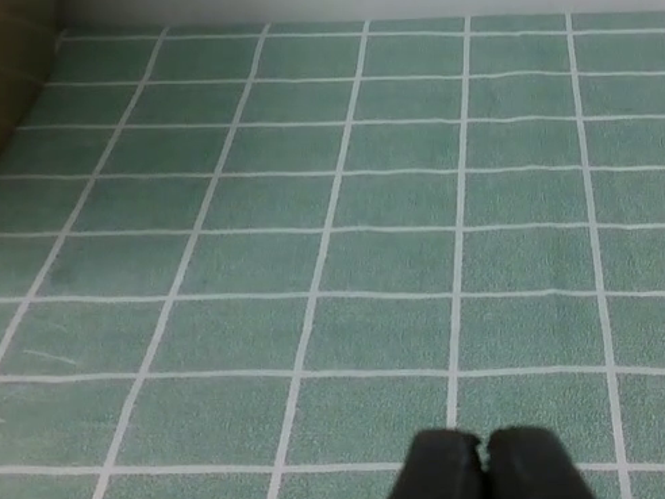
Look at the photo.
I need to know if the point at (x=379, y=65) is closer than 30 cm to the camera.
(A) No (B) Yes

A

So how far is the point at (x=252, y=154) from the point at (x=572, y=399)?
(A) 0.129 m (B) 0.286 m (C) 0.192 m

C

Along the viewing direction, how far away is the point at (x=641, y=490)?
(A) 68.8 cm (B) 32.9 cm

B

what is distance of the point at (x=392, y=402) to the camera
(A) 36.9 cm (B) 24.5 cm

A

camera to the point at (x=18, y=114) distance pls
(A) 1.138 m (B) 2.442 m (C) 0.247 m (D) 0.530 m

D

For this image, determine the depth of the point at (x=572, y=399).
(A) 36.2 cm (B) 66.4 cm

A

